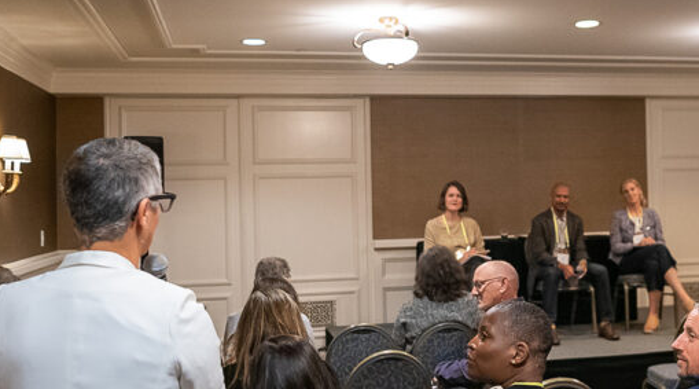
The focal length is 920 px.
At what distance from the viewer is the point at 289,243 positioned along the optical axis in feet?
32.8

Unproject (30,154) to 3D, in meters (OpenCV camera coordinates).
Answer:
(-2.80, -0.34, 8.79)

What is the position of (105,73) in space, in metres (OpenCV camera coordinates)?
(-2.38, -1.18, 9.69)

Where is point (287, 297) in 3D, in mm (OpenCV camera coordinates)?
(-250, 428, 3869)

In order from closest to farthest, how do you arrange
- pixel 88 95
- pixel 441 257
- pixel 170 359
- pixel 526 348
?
pixel 170 359, pixel 526 348, pixel 441 257, pixel 88 95

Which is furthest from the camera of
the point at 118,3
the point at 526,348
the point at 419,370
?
the point at 118,3

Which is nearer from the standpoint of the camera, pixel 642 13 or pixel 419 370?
pixel 419 370

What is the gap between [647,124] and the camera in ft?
34.0

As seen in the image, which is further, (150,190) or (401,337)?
(401,337)

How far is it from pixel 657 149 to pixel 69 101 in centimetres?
635

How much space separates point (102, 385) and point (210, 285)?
27.2 ft

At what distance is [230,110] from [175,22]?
247 cm

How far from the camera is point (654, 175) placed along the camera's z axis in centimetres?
1034

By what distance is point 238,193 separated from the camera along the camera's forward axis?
10.0 m

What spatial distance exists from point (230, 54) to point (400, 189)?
2352 mm

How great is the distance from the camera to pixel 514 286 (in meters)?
5.08

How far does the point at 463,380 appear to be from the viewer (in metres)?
3.27

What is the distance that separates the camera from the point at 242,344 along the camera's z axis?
3.86 meters

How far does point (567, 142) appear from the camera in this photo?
10263 mm

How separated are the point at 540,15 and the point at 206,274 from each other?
4.62m

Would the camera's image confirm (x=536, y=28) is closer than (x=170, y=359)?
No

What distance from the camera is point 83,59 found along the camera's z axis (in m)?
9.05

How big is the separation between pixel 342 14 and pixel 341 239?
3.38 metres
